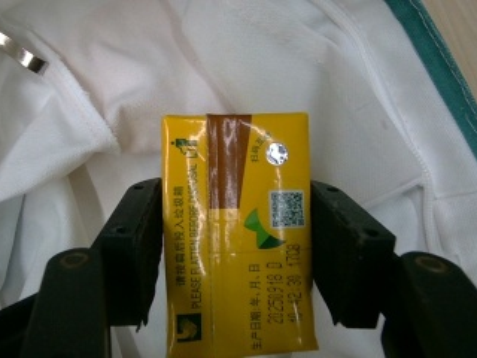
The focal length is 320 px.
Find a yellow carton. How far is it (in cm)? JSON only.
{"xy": [236, 157], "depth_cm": 7.5}
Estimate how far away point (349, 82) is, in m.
0.143
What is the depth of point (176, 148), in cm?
7.5
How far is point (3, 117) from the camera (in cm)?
16.6
